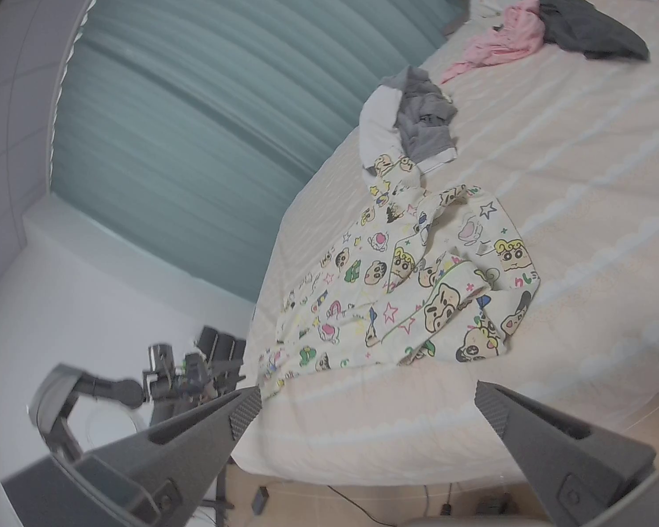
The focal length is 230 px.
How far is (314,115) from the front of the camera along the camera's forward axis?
1378mm

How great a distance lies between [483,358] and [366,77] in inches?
64.48

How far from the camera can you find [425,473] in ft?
0.603

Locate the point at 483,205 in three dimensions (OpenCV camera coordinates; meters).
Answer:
(0.194, -0.077, 0.247)

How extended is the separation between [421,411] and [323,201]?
833 mm

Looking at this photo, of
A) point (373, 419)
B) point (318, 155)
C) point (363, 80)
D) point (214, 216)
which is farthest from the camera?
point (214, 216)

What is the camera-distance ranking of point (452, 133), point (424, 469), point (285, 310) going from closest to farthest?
point (424, 469)
point (452, 133)
point (285, 310)

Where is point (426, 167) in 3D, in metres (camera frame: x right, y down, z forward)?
(0.184, -0.189, 0.400)

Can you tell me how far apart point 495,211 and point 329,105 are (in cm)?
148.5

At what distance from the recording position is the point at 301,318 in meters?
0.527

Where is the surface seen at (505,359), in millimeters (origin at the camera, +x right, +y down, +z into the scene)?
(155, 86, 157)

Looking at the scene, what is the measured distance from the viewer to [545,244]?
0.544ft

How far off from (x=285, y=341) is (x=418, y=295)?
1.302ft

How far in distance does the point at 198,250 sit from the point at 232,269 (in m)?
0.377

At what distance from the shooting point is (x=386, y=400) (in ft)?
0.802

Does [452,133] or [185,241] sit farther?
[185,241]

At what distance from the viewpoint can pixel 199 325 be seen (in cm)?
210.8

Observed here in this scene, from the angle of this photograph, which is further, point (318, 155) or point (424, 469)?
point (318, 155)

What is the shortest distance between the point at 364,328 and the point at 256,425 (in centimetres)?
42.4

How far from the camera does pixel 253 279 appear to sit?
2.372 meters

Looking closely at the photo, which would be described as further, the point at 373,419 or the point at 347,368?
the point at 347,368

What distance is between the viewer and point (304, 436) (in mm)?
331

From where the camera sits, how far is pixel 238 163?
159.4 centimetres
